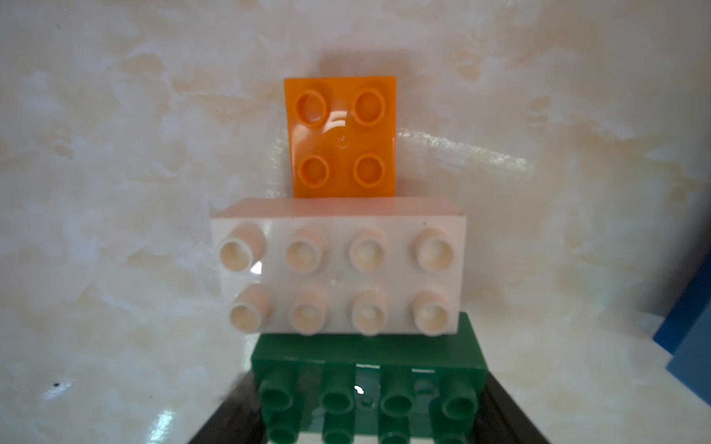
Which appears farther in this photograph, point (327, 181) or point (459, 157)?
point (459, 157)

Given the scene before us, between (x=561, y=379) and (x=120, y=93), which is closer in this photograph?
(x=120, y=93)

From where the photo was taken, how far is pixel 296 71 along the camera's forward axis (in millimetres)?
95

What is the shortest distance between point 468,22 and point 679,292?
0.136 m

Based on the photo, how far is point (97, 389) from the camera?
0.137 meters

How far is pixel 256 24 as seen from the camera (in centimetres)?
9.1

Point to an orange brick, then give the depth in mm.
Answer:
[340,136], 76 mm

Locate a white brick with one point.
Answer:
(338,268)

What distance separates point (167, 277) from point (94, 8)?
0.301ft

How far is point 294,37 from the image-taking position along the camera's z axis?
0.301ft

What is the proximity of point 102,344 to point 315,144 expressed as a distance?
138 millimetres

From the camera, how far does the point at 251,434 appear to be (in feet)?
0.220

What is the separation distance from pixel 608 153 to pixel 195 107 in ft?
0.497

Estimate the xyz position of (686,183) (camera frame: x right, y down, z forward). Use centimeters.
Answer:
(12.5, -1.4, 10.0)

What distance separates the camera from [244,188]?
107 mm

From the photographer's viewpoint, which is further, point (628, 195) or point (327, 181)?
point (628, 195)

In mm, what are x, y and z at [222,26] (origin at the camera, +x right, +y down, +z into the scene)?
(-44, -61, 92)

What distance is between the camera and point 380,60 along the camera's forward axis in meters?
0.093

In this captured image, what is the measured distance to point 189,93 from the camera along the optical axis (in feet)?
0.322
